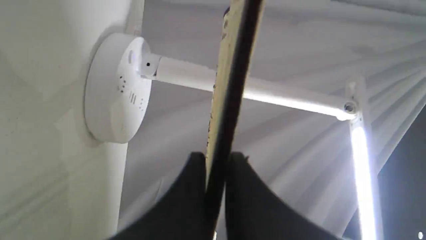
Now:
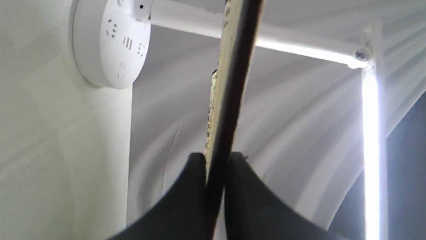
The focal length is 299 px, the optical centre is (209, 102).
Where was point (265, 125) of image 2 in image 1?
hidden
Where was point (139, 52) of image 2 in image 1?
[140, 107]
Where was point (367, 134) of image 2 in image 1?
[362, 182]
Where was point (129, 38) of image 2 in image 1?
[134, 94]
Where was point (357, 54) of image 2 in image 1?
[345, 108]
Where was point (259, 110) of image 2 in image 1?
hidden
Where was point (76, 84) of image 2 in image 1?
[82, 138]
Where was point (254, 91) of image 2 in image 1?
[237, 145]
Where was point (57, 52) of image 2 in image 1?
[71, 107]
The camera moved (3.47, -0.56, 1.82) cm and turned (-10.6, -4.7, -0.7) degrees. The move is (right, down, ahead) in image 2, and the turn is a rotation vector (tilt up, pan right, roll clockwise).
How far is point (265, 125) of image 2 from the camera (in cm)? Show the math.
In image 1: hidden, so can't triangulate
Estimated depth ≈ 133.1 cm
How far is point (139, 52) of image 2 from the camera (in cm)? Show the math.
In image 1: (140, 107)
Lens distortion: small
Corrected for the turn = (140, 107) rotated by (10.6, 4.7, 0.7) degrees = (165, 51)
Disparity in x = 165 − 139 = 26 px
Pixels from centre = 165 − 209 = -44 px
Depth = (focal length × move right − pixels from centre × move ahead) / disparity = (299 × 3.47 − (-44) × 1.82) / 26 = (1037.53 − (-80.08)) / 26 = 1117.61 / 26 = 43.0 cm
